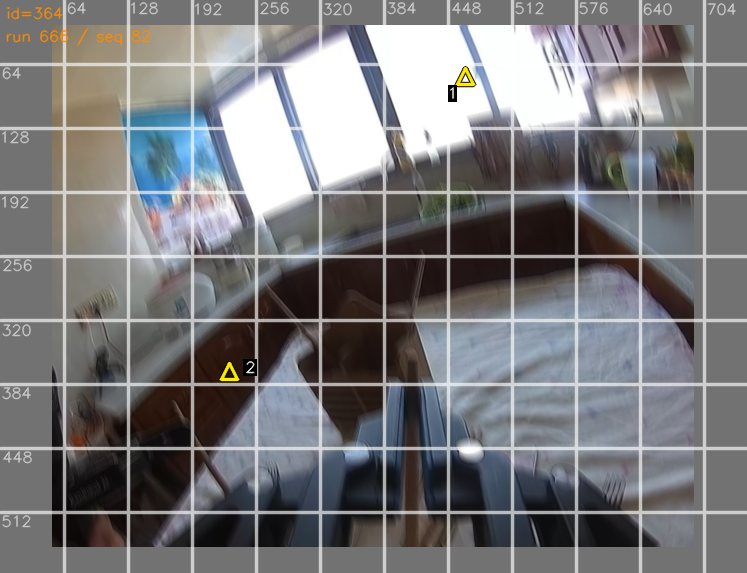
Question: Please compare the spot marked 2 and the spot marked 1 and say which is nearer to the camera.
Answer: the spot marked 2

